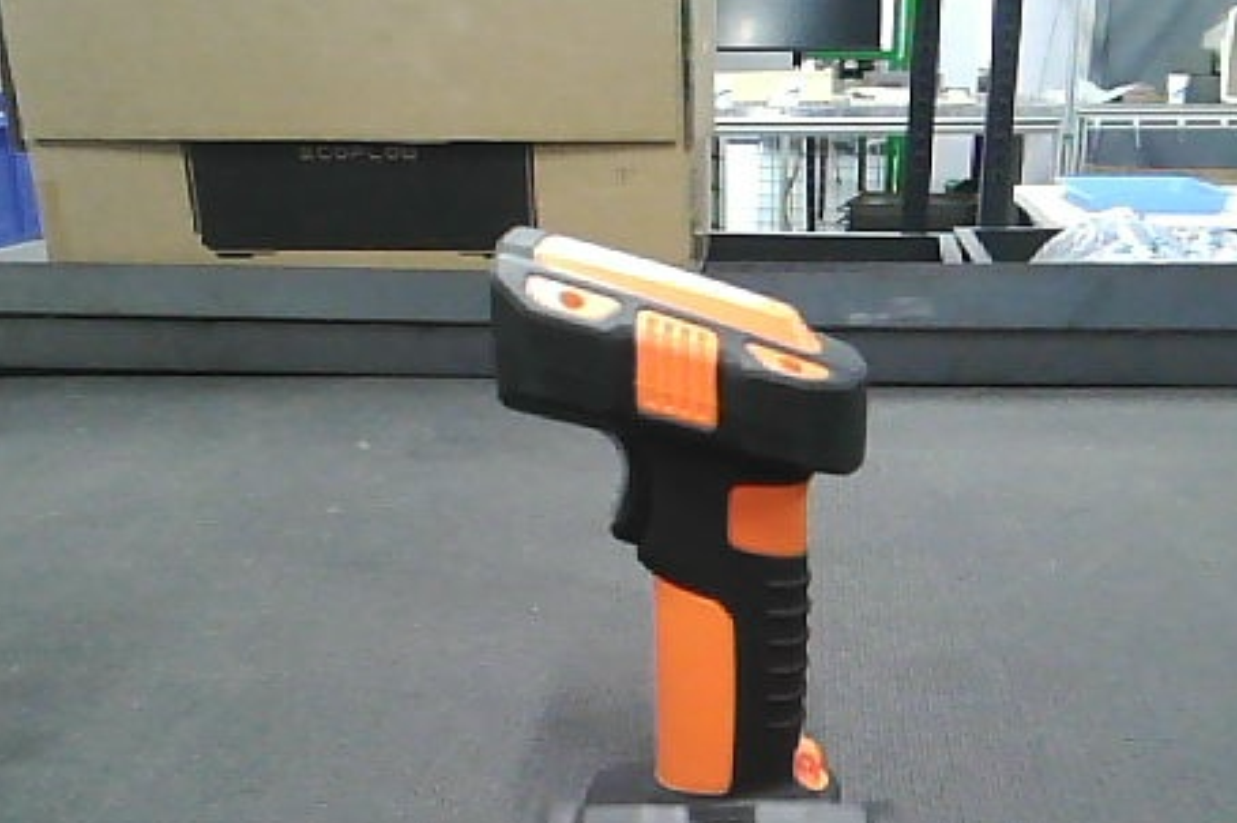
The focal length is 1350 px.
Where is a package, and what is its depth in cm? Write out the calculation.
Location: (377, 102)
Edges: (14, 100), (709, 100)
Span in pixels = 709 − 14 = 695 px
Physical span ≈ 48.5 cm
Distance = focal length × physical span ÷ span in pixels = 1350 × 48.5 ÷ 695 = 94.2 cm
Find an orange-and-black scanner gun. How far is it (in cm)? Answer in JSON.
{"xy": [723, 396], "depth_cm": 34.0}
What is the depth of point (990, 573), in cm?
63.0
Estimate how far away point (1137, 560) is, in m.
0.645
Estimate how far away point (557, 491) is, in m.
0.746
